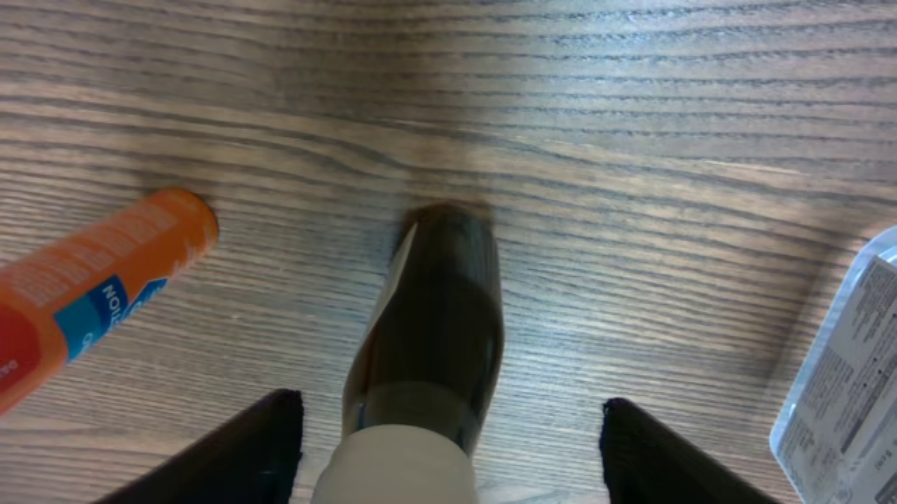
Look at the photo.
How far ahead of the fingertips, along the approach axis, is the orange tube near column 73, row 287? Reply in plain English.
Along where the gripper points, the separation between its tips and the orange tube near column 73, row 287 is 2.5 centimetres.

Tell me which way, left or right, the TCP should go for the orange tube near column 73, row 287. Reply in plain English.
The lateral correction needed for the orange tube near column 73, row 287 is to the left.

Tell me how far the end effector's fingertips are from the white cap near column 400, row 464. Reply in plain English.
From the fingertips, the distance to the white cap near column 400, row 464 comes to 2.5 centimetres.

